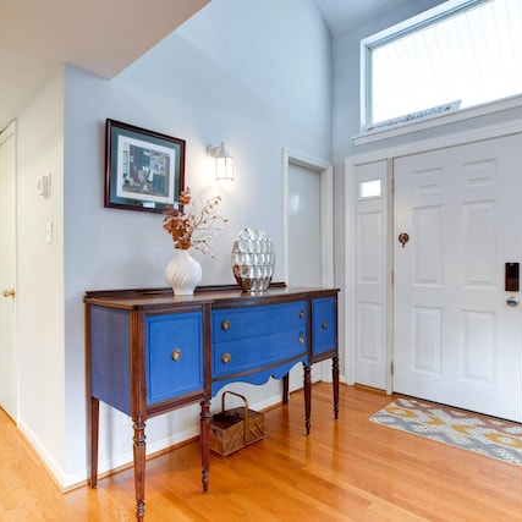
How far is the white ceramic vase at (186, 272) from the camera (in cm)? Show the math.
Edges: (183, 249), (183, 296)
Actual size: about 25.4 cm
Apparent size = 296 - 249 = 47 px
Focal length: about 380 px
Depth = focal length * actual size / apparent size = 380 * 25.4 / 47 = 205.4 cm
